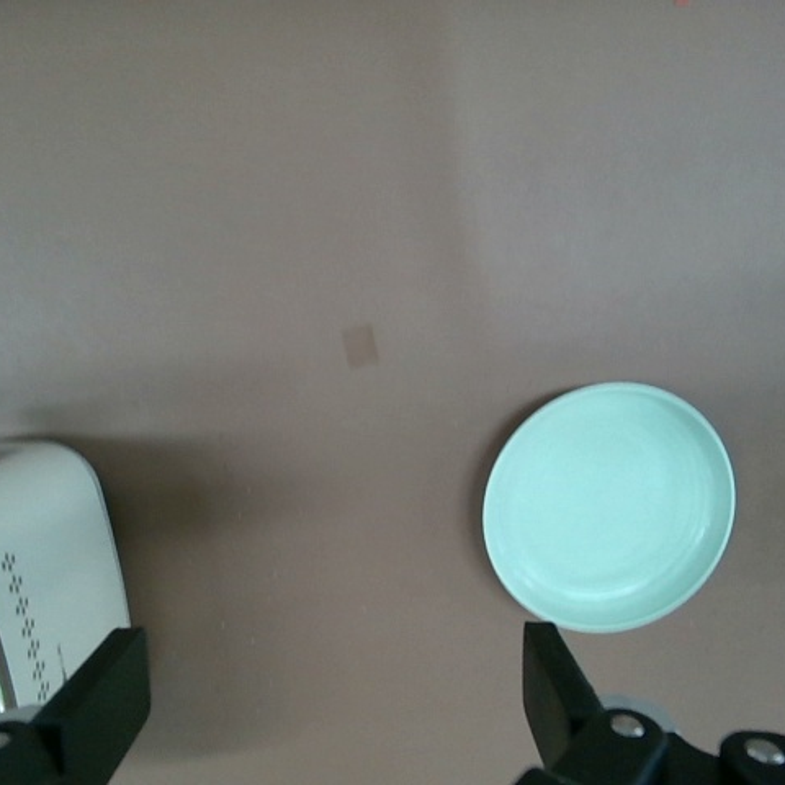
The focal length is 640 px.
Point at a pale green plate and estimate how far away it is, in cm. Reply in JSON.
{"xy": [609, 499], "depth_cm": 50.3}
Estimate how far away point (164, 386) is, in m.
0.480
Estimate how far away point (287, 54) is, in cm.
44.7
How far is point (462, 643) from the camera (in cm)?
52.4
